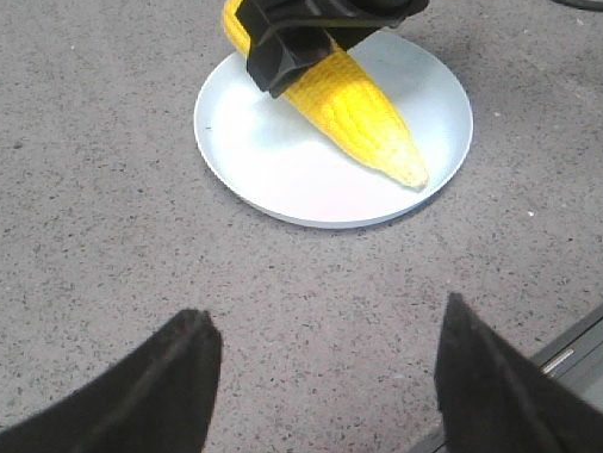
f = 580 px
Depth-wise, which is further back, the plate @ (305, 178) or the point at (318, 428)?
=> the plate @ (305, 178)
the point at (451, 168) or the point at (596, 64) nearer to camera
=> the point at (451, 168)
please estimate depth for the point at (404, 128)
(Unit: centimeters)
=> 36.4 cm
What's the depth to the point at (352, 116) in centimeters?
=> 36.4 cm
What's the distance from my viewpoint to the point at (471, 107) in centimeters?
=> 41.5 cm
